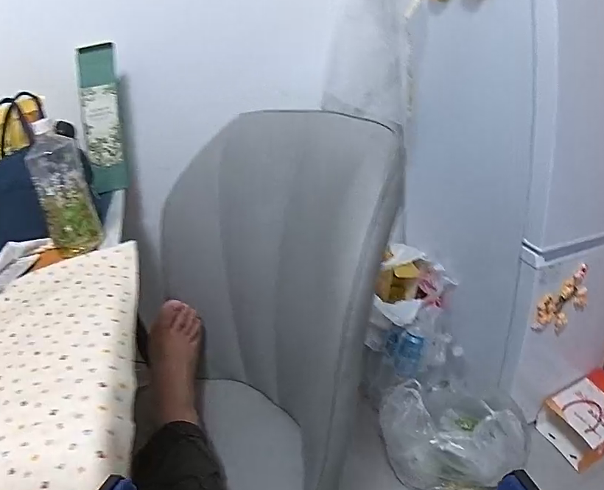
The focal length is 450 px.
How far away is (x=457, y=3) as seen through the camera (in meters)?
0.840

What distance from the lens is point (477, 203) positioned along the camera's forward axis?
0.981 m

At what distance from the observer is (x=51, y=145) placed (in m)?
0.619

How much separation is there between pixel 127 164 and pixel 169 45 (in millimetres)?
309

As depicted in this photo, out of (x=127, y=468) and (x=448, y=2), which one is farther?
(x=448, y=2)

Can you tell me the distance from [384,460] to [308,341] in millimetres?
667

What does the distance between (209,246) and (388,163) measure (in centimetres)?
37.0

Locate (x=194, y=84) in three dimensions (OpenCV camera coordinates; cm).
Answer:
(-25.7, -40.3, 104.1)

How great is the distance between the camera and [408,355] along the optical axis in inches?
40.86

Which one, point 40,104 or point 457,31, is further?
point 457,31

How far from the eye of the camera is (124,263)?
619mm

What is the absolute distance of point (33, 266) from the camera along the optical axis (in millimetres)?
684

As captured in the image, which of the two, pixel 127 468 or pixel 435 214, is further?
pixel 435 214

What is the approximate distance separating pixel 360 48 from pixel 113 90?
594mm

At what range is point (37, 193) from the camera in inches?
27.49

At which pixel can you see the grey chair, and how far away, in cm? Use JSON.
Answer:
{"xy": [271, 284], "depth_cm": 68.5}

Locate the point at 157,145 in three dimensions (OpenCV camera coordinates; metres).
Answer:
(-0.354, -0.259, 1.071)

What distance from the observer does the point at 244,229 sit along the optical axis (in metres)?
0.704
